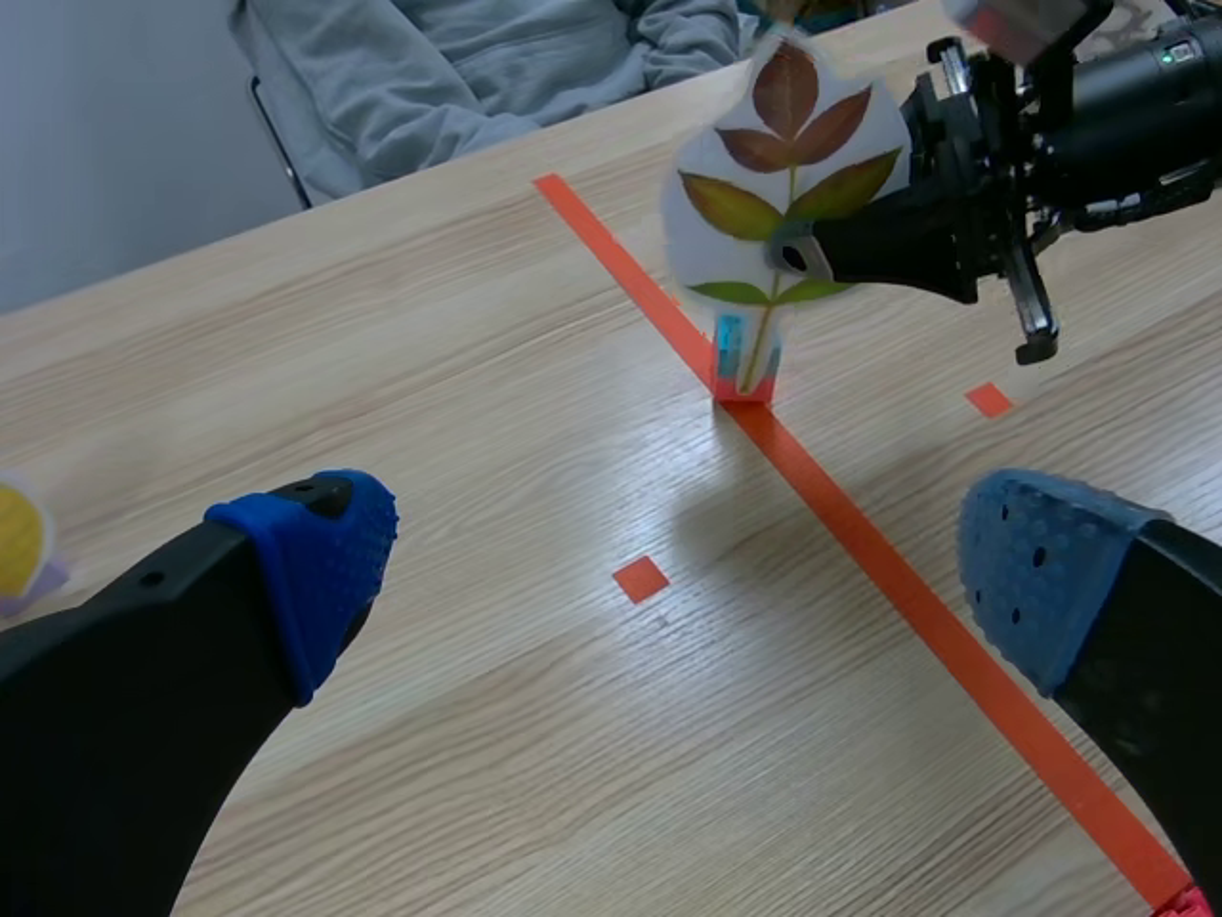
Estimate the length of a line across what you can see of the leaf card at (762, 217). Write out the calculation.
True size: about 10.7 cm
Edge pixels: (699, 302), (867, 79)
Size in the image = sqrt((867 - 699)^2 + (302 - 79)^2) = 279 px
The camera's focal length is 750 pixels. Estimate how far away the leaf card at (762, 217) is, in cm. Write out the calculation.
Depth = focal length * true size / size in the image = 750 * 10.7 / 279 = 28.8 cm
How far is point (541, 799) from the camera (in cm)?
29.9
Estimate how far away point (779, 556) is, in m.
0.357
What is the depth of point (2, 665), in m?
0.057
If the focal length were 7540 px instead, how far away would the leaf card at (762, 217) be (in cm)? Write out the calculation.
Depth = focal length * true size / size in the image = 7540 * 10.7 / 279 = 289.2 cm
